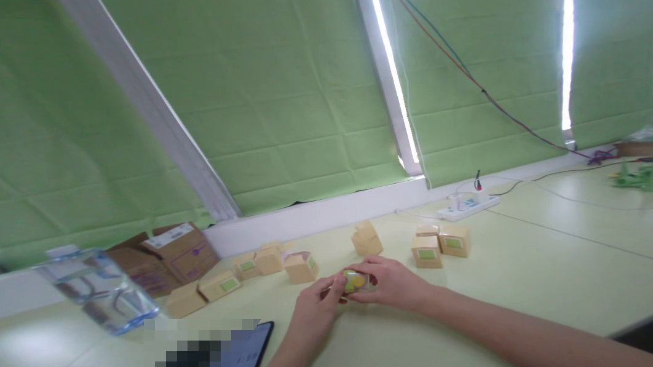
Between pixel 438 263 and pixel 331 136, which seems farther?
pixel 331 136

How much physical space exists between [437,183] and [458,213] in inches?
8.75

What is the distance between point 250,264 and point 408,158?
2.395 ft

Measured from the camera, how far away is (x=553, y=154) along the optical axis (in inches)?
28.40

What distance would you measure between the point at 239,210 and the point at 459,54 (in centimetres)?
111.0

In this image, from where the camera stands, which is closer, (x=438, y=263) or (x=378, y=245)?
(x=438, y=263)

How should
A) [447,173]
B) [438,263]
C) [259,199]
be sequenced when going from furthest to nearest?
1. [259,199]
2. [447,173]
3. [438,263]

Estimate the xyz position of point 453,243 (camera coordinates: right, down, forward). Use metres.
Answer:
(0.265, 0.166, 0.363)

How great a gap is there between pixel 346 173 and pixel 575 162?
986 mm

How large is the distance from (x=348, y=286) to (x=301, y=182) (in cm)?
61.6

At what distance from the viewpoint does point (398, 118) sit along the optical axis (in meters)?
0.78

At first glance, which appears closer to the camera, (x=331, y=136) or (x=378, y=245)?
(x=378, y=245)

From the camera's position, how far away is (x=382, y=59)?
28.74 inches

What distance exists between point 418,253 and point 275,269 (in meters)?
0.40

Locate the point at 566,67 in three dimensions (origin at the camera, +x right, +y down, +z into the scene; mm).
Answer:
(1019, -661, 723)

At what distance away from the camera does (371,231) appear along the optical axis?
47.3 cm

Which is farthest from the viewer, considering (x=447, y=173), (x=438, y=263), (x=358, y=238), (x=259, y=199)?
(x=259, y=199)

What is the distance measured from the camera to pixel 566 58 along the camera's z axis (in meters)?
0.71

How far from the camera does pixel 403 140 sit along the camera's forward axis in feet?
2.58

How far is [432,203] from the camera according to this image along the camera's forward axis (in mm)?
740

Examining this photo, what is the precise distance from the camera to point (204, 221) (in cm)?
84.1

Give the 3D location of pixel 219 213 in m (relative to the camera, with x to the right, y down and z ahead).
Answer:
(-0.386, 0.151, 0.831)

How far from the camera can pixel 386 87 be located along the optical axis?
757 millimetres
